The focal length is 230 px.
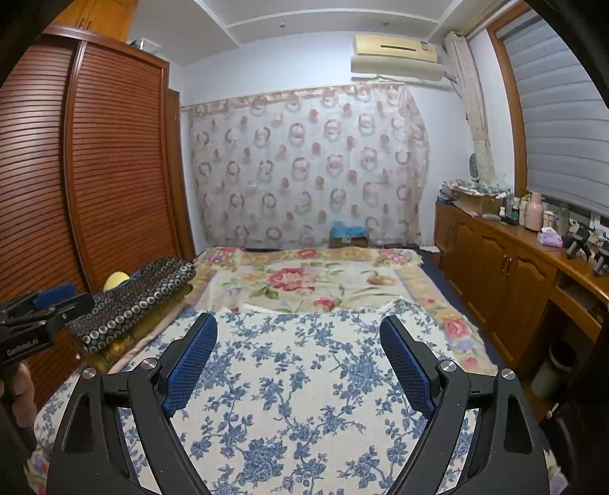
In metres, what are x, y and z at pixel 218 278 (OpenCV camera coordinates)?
(-0.438, 0.146, 1.231)

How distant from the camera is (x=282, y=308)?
946mm

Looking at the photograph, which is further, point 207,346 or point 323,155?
point 323,155

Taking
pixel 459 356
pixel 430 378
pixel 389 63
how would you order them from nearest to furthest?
pixel 430 378 → pixel 459 356 → pixel 389 63

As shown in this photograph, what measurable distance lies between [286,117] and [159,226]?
144.3cm

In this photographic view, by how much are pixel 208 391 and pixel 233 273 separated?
1.074 meters

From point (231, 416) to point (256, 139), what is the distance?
2.145 meters

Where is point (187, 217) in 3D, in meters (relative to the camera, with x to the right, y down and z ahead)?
(-1.125, -0.355, 2.175)

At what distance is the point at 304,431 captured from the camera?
0.725 feet

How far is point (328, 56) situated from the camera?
63.01 inches

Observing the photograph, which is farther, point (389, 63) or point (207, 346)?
point (389, 63)

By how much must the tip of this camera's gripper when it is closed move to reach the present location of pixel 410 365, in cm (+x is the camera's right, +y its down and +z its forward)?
(4.3, 0.8, -5.2)

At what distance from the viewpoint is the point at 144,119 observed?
3.092 ft

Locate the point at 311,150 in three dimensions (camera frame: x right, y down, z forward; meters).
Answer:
(0.115, -0.904, 1.952)

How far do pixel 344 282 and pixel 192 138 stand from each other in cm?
202.7

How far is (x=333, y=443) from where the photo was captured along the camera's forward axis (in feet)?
0.659

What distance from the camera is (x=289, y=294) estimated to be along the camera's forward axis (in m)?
1.062

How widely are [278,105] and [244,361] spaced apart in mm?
2122

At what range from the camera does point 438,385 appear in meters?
0.062

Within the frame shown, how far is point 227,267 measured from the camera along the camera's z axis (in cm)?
136.9

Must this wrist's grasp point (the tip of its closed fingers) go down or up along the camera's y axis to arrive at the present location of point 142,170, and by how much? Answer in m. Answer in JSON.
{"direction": "up", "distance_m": 0.477}

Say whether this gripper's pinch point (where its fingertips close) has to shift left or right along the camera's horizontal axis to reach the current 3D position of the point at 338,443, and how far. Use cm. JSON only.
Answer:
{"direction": "right", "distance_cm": 4.5}

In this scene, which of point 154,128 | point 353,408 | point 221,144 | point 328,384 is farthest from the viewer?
point 221,144

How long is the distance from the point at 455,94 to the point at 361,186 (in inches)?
56.84

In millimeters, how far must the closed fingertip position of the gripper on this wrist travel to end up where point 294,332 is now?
299

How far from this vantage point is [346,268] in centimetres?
128.8

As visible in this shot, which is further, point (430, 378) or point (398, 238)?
point (398, 238)
